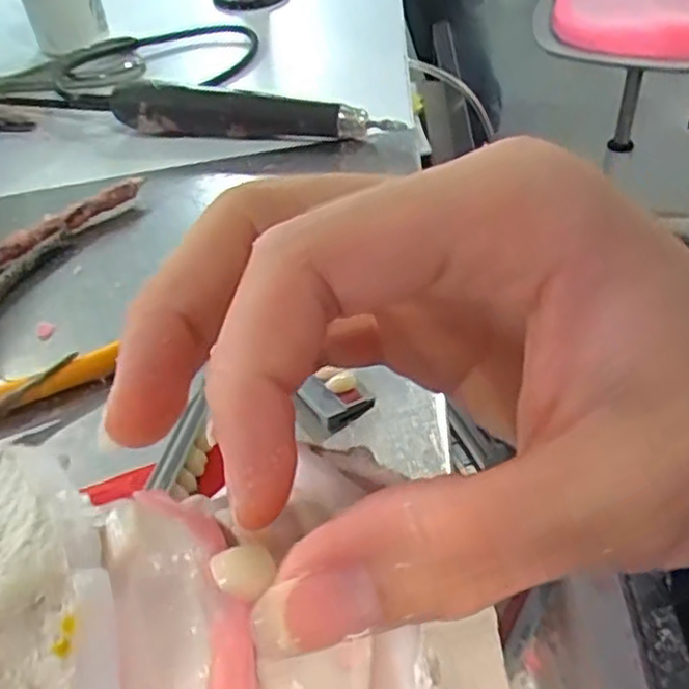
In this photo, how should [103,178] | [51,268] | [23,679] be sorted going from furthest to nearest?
1. [103,178]
2. [51,268]
3. [23,679]

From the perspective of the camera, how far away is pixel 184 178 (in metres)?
0.383

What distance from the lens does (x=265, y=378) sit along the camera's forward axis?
0.107 m

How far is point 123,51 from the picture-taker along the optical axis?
0.502 m

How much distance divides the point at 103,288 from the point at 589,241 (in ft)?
0.847

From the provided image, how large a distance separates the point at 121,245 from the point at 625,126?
4.380 ft

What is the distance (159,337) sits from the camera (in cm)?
12.2

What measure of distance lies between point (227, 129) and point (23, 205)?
0.390 feet

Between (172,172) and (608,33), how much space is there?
105.1 cm

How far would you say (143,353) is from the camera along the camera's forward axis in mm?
121

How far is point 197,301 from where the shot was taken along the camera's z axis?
0.408 ft

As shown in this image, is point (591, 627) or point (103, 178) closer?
point (591, 627)

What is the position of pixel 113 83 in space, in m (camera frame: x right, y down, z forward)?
(-0.159, -0.179, 0.491)

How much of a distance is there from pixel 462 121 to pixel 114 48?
0.993 ft

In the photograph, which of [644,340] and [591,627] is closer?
[644,340]

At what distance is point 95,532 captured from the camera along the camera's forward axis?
95 millimetres

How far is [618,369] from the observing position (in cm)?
11.6

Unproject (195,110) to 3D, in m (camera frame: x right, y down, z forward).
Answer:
(-0.086, -0.135, 0.412)

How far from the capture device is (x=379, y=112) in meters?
0.779

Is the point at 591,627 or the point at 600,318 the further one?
the point at 591,627

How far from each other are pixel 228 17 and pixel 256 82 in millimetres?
96

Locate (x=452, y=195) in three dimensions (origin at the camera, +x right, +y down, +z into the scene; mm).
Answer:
(17, -24, 115)

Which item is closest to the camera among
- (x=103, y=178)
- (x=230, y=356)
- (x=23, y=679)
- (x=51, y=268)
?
(x=23, y=679)
